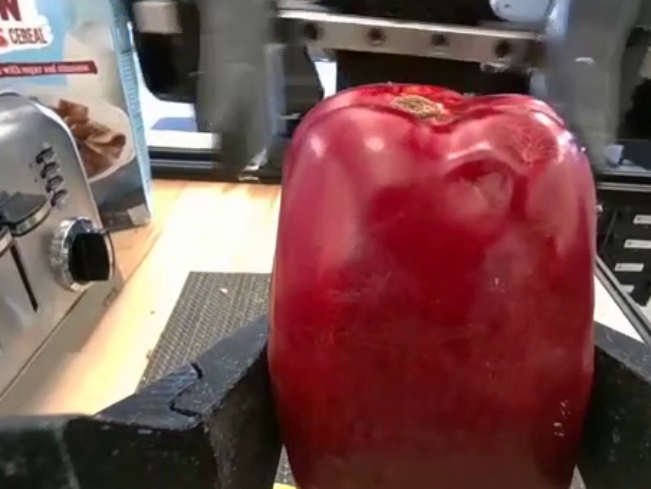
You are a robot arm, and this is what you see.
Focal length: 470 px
| camera depth of the spot at (364,419) | 73 mm |
| camera depth of the spot at (75,171) | 368 mm |
| camera depth of the spot at (446,252) | 66 mm |
| camera depth of the spot at (42,288) | 338 mm |
| camera depth of the spot at (344,115) | 73 mm |
| camera depth of the spot at (385,220) | 67 mm |
| the spot at (643,294) distance from lens | 696 mm |
| dist the spot at (643,294) to the spot at (75,171) | 783 mm |
